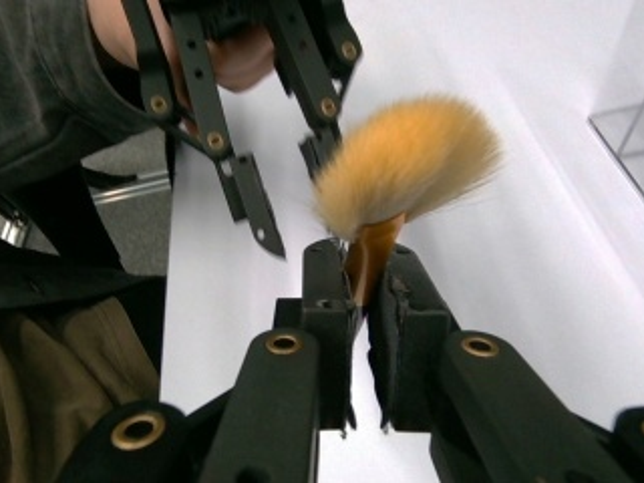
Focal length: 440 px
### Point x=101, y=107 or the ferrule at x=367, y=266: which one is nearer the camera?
The ferrule at x=367, y=266.

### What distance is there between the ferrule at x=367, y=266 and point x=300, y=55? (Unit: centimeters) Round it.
10 centimeters.

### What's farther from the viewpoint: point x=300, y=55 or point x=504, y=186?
Point x=504, y=186.

